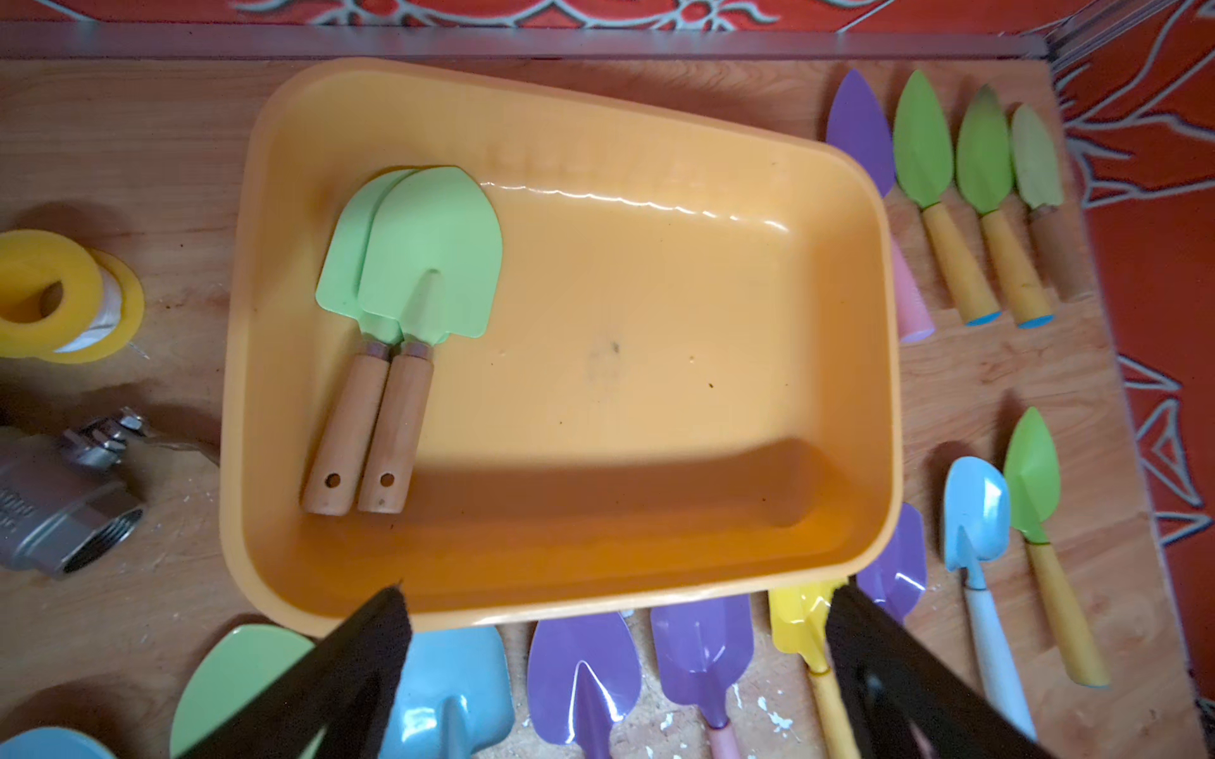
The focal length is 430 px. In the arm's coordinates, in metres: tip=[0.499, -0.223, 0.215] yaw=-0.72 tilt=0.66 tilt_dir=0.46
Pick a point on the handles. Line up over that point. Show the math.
Handles: pixel (394, 427)
Where the gripper would land: (532, 492)
Gap right in the picture ≈ -0.076 m
Gap up in the picture ≈ 0.038 m
Picture right, in the arm's axes = (cos(yaw), sin(yaw)) = (cos(-0.72), sin(-0.72)) = (0.752, -0.659)
Picture up, in the arm's axes = (-sin(yaw), cos(yaw)) = (0.659, 0.752)
Move = gap right × picture right + gap up × picture up = -0.076 × (0.752, -0.659) + 0.038 × (0.659, 0.752) = (-0.032, 0.079) m
New position = tip + move = (0.499, -0.223) + (-0.032, 0.079) = (0.467, -0.144) m
Length of the move = √((-0.032)² + 0.079²) = 0.085 m
Lined up before moving (within 0.02 m)? 0.085 ≥ 0.02, so no
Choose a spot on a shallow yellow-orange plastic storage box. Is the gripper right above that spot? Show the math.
Shallow yellow-orange plastic storage box: pixel (657, 367)
Where the gripper would land: (532, 492)
Gap right in the picture ≈ 0.085 m
Gap up in the picture ≈ 0.077 m
Picture right, in the arm's axes = (cos(yaw), sin(yaw)) = (cos(-0.72), sin(-0.72)) = (0.752, -0.659)
Picture up, in the arm's axes = (-sin(yaw), cos(yaw)) = (0.659, 0.752)
Move = gap right × picture right + gap up × picture up = 0.085 × (0.752, -0.659) + 0.077 × (0.659, 0.752) = (0.115, 0.002) m
New position = tip + move = (0.499, -0.223) + (0.115, 0.002) = (0.614, -0.221) m
Length of the move = √(0.115² + 0.002²) = 0.115 m
Lined up (within 0.02 m)? 0.115 ≥ 0.02, so no
